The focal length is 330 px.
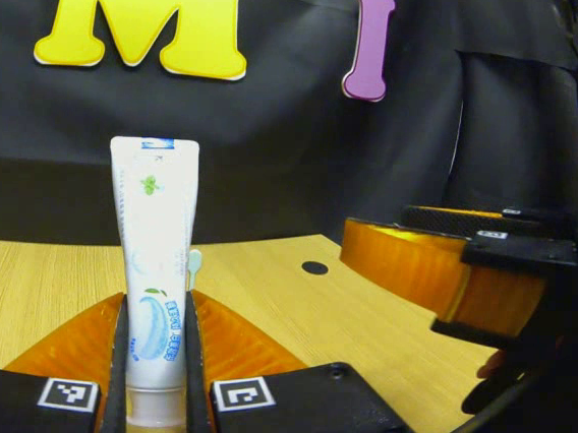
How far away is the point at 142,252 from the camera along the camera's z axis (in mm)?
113

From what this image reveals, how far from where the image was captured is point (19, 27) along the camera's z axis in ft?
0.862

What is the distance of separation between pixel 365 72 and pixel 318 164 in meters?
0.226

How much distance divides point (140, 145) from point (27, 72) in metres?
0.400

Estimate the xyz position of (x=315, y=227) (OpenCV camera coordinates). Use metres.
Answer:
(0.063, 0.028, 0.743)

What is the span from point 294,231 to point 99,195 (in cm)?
41.4

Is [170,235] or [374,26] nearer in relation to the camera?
[170,235]

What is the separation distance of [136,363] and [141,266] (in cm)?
4.7

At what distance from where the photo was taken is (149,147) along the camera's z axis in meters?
0.113

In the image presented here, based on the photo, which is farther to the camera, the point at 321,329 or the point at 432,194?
the point at 432,194

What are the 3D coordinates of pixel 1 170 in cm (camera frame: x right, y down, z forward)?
(-41.2, -6.5, 33.4)

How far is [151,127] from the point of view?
0.448 meters

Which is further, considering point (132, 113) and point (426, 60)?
point (426, 60)

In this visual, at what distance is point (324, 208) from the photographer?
72.3 centimetres

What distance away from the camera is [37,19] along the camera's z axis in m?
0.273

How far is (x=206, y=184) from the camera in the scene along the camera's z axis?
21.28 inches

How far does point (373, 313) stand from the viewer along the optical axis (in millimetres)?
537

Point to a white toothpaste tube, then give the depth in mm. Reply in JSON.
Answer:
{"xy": [154, 239], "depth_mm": 115}
